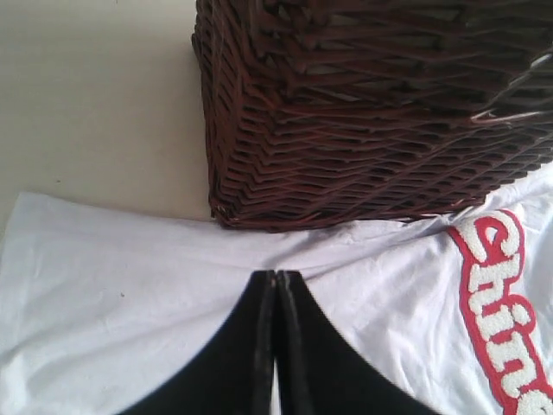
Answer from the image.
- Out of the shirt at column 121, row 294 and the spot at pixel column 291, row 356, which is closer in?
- The spot at pixel column 291, row 356
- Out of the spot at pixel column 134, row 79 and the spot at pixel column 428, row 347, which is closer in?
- The spot at pixel column 428, row 347
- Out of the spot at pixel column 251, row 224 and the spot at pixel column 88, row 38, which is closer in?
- The spot at pixel column 251, row 224
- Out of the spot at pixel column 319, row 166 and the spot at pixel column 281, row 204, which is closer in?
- The spot at pixel column 319, row 166
